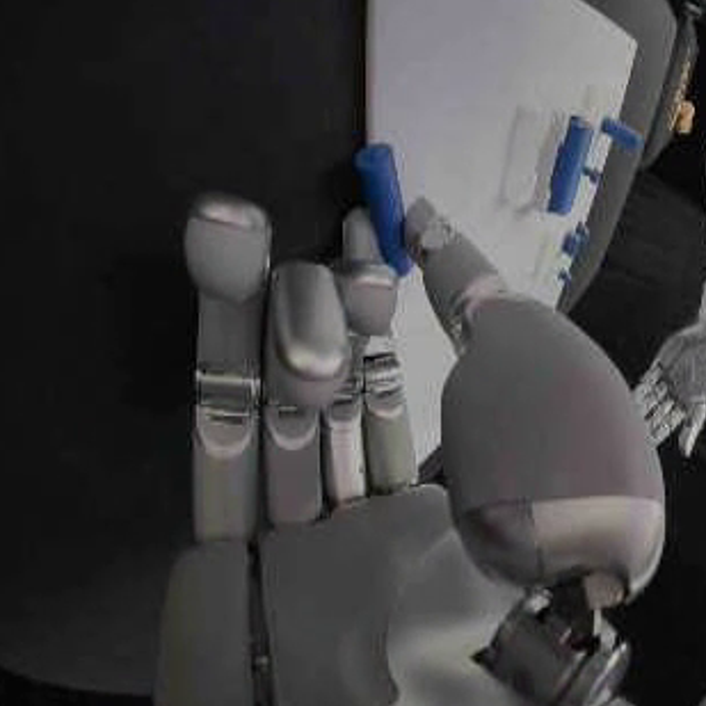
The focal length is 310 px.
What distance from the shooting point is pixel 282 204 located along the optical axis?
0.354 feet

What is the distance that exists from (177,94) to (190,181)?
0.073ft

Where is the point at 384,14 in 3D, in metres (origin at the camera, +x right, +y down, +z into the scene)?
(0.006, -0.094, 0.081)

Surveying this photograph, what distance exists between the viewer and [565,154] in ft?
0.513

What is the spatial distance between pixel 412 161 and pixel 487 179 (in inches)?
2.67

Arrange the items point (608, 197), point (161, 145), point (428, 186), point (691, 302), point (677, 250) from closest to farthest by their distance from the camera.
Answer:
1. point (161, 145)
2. point (428, 186)
3. point (608, 197)
4. point (691, 302)
5. point (677, 250)

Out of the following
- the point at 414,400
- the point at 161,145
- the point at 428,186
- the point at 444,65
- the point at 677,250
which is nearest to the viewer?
the point at 161,145

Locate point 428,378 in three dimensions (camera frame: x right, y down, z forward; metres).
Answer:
(0.062, 0.017, 0.250)

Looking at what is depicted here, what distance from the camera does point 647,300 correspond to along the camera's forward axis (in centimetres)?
100.6

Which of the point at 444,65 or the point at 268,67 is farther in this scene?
the point at 444,65

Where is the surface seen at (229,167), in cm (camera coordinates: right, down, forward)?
(-4.2, -4.7, 9.0)

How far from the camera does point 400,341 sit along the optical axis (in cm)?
19.6

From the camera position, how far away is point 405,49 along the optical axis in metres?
0.092

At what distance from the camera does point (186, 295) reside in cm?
10.6

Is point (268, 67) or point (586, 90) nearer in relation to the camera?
point (268, 67)

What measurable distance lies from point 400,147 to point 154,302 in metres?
0.110

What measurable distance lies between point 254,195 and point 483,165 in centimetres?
12.9

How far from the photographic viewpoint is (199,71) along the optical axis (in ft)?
0.224

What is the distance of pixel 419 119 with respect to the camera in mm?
115

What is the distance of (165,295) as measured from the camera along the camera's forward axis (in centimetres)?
10.1

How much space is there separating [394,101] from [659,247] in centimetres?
212.9

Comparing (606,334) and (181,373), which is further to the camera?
(606,334)

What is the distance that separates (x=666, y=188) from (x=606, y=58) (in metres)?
2.877
